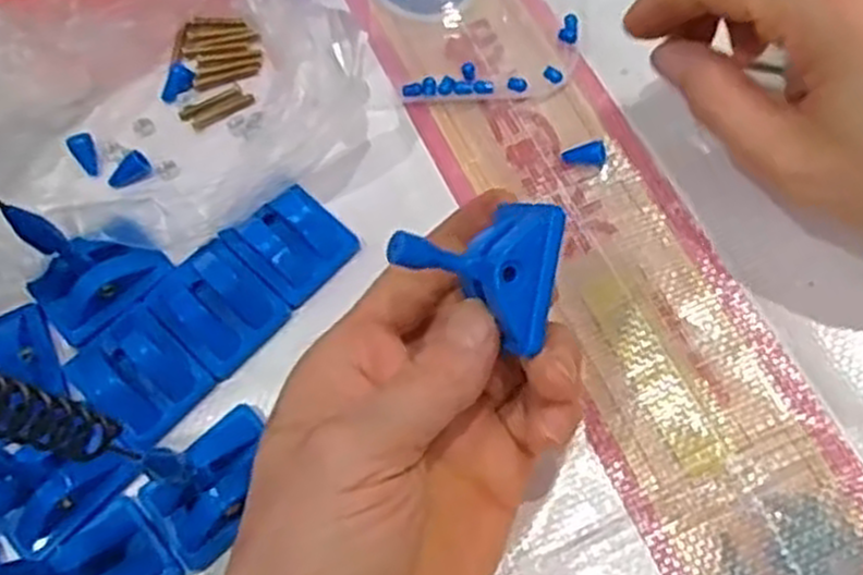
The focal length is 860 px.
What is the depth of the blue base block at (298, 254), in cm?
31.3
